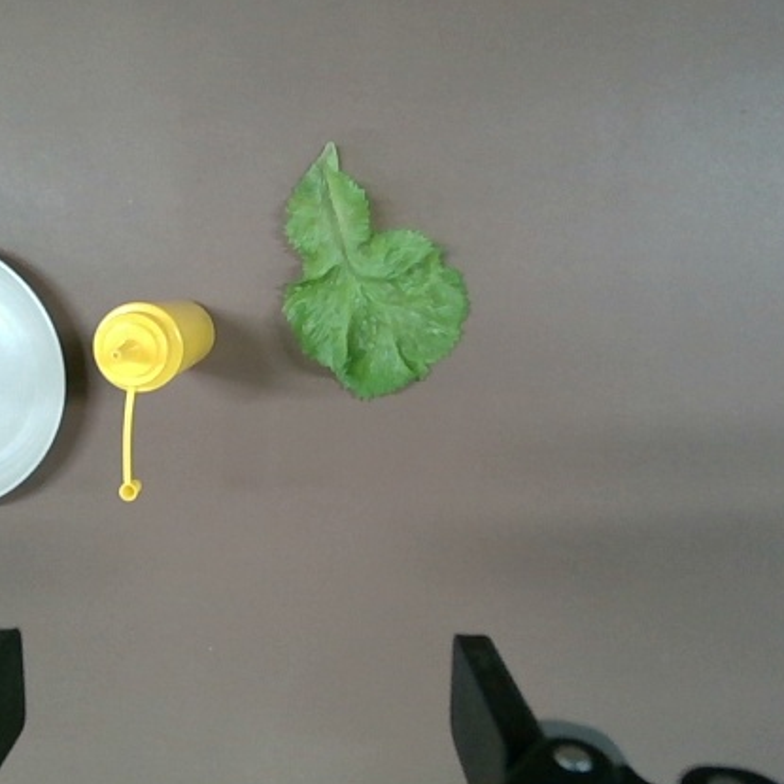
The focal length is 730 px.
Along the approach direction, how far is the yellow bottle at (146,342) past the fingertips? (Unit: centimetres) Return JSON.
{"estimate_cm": 21.9}
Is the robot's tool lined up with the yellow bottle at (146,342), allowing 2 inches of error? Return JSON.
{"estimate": false}
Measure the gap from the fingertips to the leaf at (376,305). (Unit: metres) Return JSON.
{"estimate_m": 0.363}
